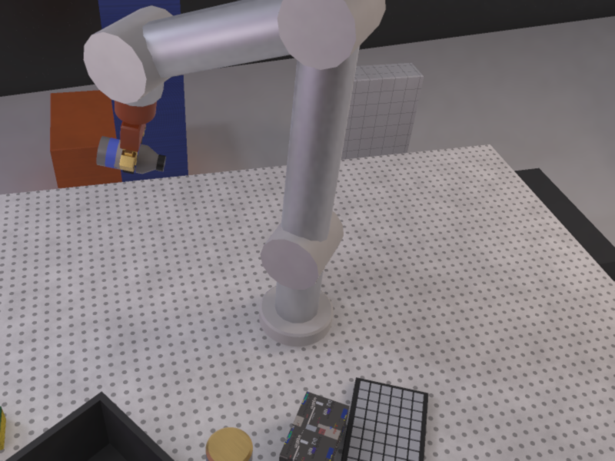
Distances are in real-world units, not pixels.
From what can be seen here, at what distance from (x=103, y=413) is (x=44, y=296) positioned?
374 millimetres

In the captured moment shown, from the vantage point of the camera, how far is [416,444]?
1.035m

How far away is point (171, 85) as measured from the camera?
6.345 feet

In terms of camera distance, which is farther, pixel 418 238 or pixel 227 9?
pixel 418 238

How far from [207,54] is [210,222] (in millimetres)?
604

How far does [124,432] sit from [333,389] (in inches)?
14.55

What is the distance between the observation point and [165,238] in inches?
54.65

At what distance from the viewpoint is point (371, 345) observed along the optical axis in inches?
47.53

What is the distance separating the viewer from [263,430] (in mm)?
1051

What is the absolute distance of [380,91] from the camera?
2377mm

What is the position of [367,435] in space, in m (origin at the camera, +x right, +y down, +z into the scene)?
(0.097, 0.335, 1.041)

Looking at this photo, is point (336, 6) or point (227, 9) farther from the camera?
point (227, 9)

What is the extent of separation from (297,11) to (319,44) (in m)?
0.048

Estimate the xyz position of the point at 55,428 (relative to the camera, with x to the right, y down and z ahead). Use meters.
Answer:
(-0.353, 0.277, 0.892)

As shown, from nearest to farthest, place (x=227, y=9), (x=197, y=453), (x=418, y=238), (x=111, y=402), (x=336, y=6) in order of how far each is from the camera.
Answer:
(x=336, y=6) < (x=227, y=9) < (x=111, y=402) < (x=197, y=453) < (x=418, y=238)

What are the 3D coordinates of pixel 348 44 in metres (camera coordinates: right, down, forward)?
(0.051, -0.233, 0.796)

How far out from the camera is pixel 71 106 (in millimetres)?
2523

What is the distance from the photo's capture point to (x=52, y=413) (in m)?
1.043

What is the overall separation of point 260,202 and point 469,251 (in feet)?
1.630

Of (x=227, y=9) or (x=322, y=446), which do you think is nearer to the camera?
(x=227, y=9)

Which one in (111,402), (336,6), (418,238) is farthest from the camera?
(418,238)

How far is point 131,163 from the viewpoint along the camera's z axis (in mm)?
1090

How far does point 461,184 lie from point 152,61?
3.150 ft
